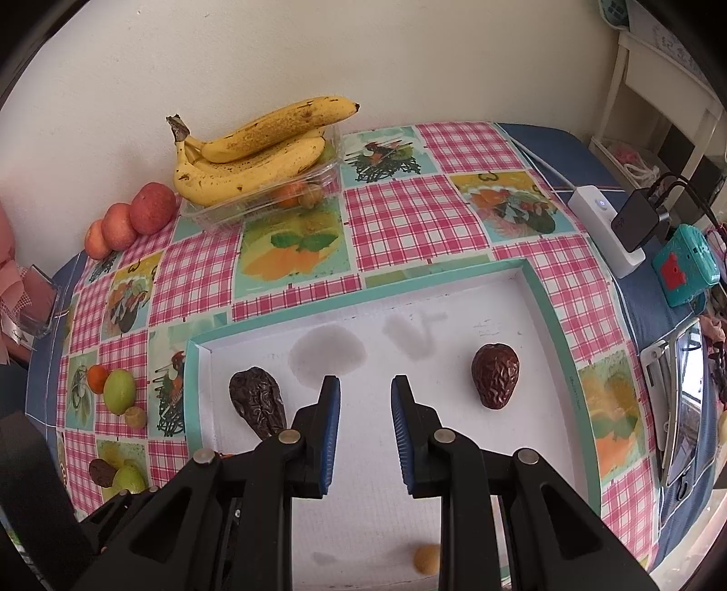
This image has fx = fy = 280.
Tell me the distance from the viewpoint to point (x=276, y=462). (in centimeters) about 6.5 cm
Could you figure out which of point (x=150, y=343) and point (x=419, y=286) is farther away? point (x=150, y=343)
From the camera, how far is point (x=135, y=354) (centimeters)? about 24.0 cm
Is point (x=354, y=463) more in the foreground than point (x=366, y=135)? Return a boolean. true
